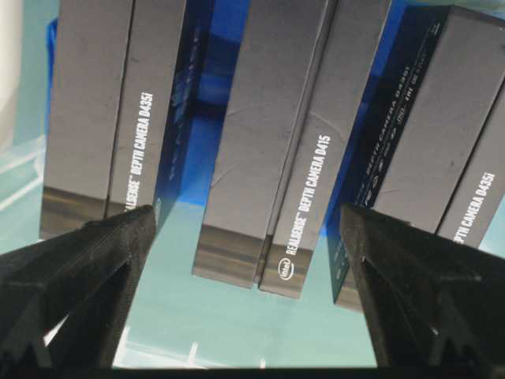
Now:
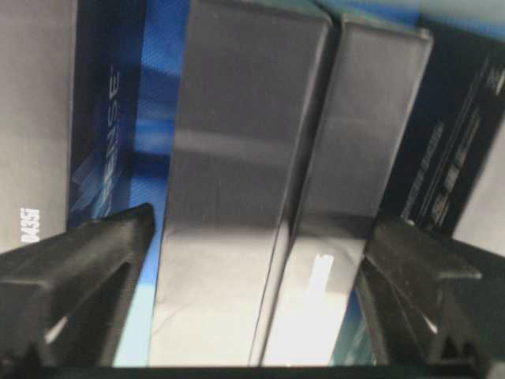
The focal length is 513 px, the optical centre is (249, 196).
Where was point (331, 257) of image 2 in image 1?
[329, 138]
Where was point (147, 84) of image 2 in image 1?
[211, 48]
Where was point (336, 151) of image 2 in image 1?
[335, 65]
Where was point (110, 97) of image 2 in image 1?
[194, 42]
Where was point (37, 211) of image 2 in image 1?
[151, 95]
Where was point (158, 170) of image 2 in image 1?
[212, 114]
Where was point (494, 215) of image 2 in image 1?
[431, 114]
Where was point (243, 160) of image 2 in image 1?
[279, 67]
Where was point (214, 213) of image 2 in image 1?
[258, 101]
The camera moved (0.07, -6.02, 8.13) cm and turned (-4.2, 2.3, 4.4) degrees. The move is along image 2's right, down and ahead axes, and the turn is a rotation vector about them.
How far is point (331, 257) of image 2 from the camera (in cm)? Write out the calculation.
Same point in image 1: (329, 138)
Lens distortion: small
Without the rotation = (329, 138) rotated by (4.2, -2.3, -4.4) degrees = (303, 95)
Parallax in y = 95 − 257 = -162 px
Pixels from centre = 95 − 196 = -101 px
Depth = (focal length × move down − pixels from centre × move ahead) ÷ parallax = (513 × (-6.02) − (-101) × 8.13) ÷ (-162) = (-3088.26 − (-821.13)) ÷ (-162) = -2267.13 ÷ (-162) = 14.0 cm
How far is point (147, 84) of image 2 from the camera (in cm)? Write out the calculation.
Same point in image 1: (211, 48)
Lens distortion: small
Without the rotation = (211, 48) rotated by (4.2, -2.3, -4.4) degrees = (176, 10)
Parallax in y = 10 − 84 = -74 px
Pixels from centre = 10 − 196 = -186 px
Depth = (focal length × move down − pixels from centre × move ahead) ÷ parallax = (513 × (-6.02) − (-186) × 8.13) ÷ (-74) = (-3088.26 − (-1512.18)) ÷ (-74) = -1576.08 ÷ (-74) = 21.3 cm
